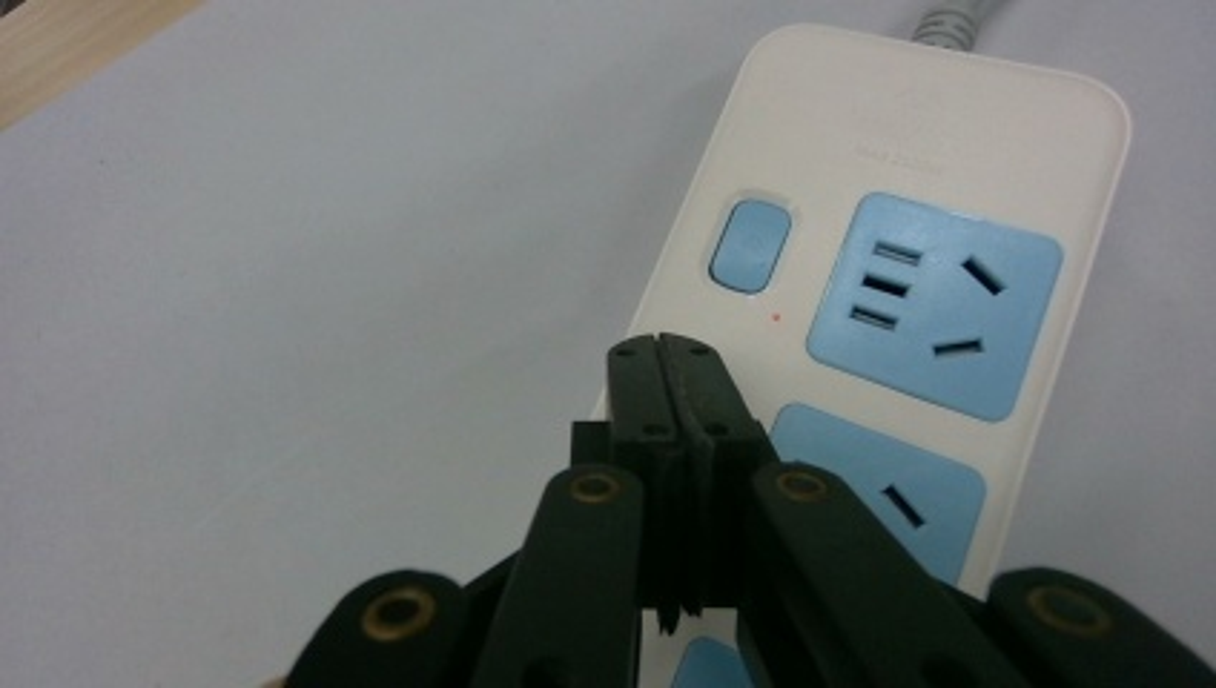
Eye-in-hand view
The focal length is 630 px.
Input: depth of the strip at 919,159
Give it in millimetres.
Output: Roughly 114 millimetres from the viewpoint.
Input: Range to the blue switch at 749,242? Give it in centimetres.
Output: I'd say 11.8 centimetres.
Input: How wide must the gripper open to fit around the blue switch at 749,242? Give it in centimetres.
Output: Maybe 1.2 centimetres.
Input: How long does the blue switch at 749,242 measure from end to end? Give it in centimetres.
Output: 1.8 centimetres, roughly.
